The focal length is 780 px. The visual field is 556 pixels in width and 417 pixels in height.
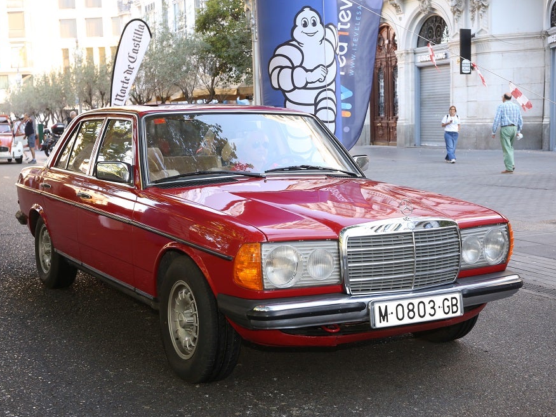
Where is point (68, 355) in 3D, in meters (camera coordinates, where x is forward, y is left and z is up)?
(4.66, 1.25, -0.88)

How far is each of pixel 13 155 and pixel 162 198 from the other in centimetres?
2663

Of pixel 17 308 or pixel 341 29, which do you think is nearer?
pixel 17 308

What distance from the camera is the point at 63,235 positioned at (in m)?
5.88

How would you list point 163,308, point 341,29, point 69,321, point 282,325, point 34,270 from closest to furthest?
point 282,325 → point 163,308 → point 69,321 → point 34,270 → point 341,29

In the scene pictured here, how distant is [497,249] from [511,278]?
0.58 feet

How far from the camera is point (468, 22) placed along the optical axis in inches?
1038

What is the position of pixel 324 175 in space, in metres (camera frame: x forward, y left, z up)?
(5.09, -0.30, 0.21)

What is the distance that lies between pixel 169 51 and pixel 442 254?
138 feet

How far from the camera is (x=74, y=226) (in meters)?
5.62

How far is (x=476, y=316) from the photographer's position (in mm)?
4603

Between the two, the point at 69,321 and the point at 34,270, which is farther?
the point at 34,270

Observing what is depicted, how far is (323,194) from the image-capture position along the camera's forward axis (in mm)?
4441

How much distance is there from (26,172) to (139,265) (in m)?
2.91

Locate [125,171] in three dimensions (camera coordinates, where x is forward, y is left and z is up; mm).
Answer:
(4815, 941, 227)

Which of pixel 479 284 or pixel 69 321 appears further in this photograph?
pixel 69 321

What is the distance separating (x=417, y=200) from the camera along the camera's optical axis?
4.44 metres

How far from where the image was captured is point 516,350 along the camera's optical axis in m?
4.74

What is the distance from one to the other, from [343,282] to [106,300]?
2.86 m

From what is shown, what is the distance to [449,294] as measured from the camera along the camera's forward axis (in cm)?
401

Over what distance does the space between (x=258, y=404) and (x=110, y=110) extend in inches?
108

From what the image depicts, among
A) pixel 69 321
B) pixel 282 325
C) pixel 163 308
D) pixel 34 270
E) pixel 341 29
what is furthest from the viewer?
pixel 341 29

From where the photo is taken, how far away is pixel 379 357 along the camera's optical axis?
4.60m
